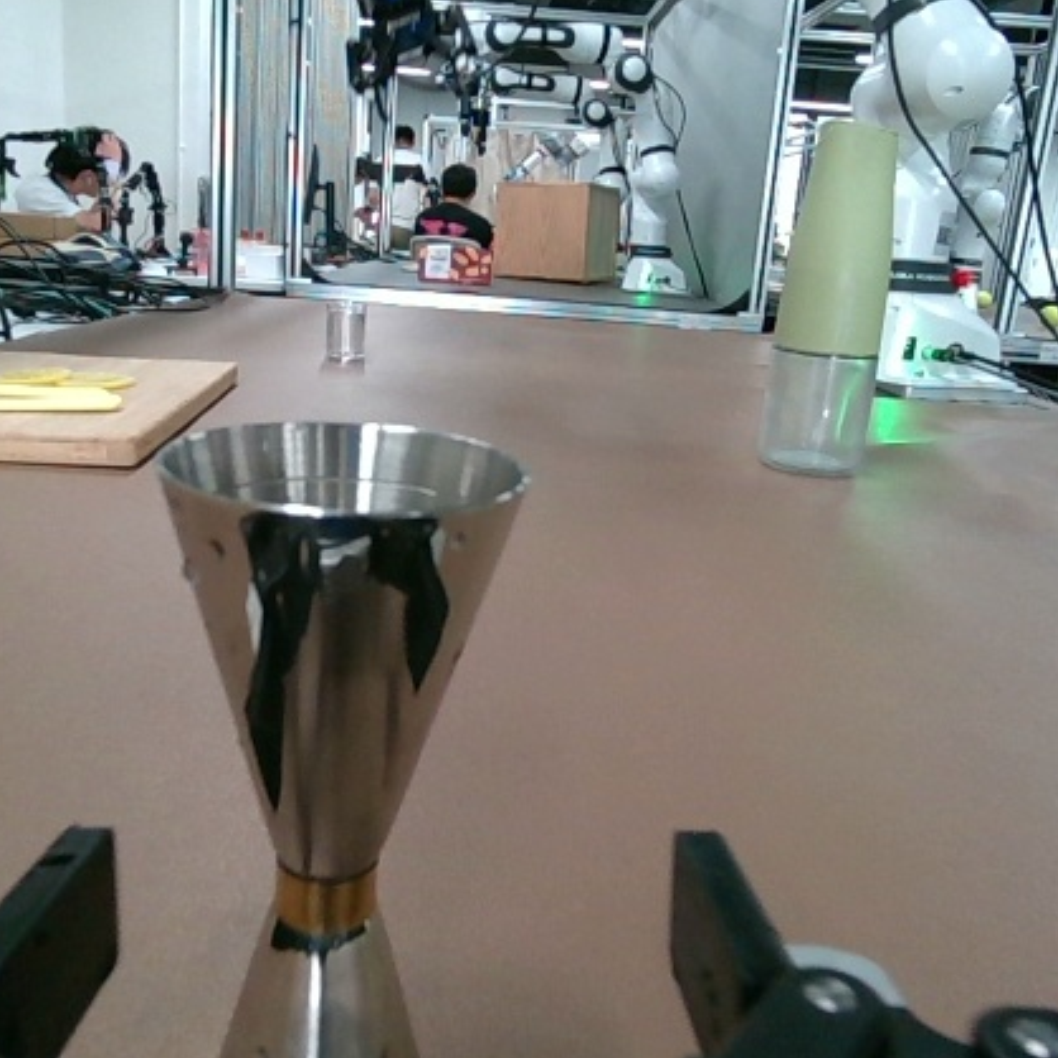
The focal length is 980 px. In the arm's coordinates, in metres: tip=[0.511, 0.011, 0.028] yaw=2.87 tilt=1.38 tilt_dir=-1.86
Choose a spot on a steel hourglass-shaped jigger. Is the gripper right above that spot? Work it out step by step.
Steel hourglass-shaped jigger: pixel (337, 672)
Spot straight below the gripper: (394, 959)
Offset right in the image ≈ -0.008 m
Offset up in the image ≈ -0.024 m (measured parallel to the ground, though from here the point appears above the landing spot)
Image right, in the arm's axes = (cos(yaw), sin(yaw)) = (cos(2.87), sin(2.87)) = (-0.963, 0.268)
Image up, in the arm's axes = (-sin(yaw), cos(yaw)) = (-0.268, -0.963)
Move = offset right × image right + offset up × image up = -0.008 × (-0.963, 0.268) + (-0.024) × (-0.268, -0.963) = (0.014, 0.021) m
Target = tip + move = (0.511, 0.011) + (0.014, 0.021) = (0.525, 0.032) m
Length of the move = √(0.014² + 0.021²) = 0.025 m
Lined up (within 0.02 m)? 0.025 ≥ 0.02, so no
